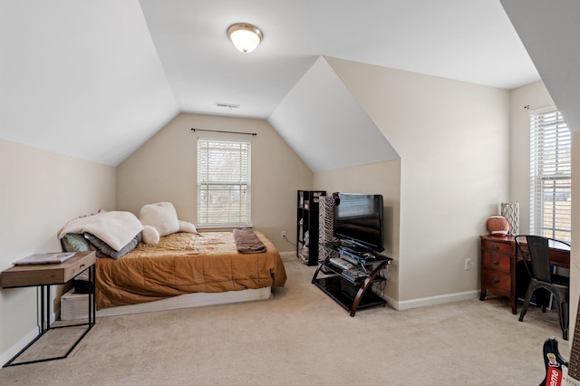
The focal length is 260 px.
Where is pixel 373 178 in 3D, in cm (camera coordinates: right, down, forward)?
(103, -18, 326)

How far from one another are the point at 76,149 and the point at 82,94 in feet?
3.13

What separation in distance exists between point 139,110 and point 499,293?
460 centimetres

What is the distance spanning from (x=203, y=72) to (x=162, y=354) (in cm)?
270

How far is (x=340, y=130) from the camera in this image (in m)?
3.25

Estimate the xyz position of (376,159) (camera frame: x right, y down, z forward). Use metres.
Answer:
(1.03, -0.40, 3.15)

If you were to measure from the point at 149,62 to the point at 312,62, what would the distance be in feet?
5.08

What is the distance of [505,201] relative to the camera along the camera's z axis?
3.30 meters

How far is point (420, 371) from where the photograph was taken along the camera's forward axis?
73.5 inches

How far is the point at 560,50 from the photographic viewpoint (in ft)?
4.30

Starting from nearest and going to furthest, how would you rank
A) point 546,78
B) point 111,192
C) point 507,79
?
1. point 546,78
2. point 507,79
3. point 111,192

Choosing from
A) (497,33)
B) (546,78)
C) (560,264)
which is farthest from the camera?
(560,264)

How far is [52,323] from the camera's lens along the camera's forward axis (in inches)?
95.9

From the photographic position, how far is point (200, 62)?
8.76ft

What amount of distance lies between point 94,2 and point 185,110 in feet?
9.43

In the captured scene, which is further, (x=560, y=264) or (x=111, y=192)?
(x=111, y=192)

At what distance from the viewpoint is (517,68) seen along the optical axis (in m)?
2.69

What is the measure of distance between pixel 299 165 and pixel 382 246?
2638 millimetres

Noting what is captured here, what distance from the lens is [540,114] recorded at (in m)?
3.04

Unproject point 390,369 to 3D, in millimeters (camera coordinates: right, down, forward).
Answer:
(712, 1253, 1882)

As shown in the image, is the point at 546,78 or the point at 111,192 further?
the point at 111,192

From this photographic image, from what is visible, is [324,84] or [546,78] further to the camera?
[324,84]

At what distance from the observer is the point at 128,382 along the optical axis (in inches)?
68.2
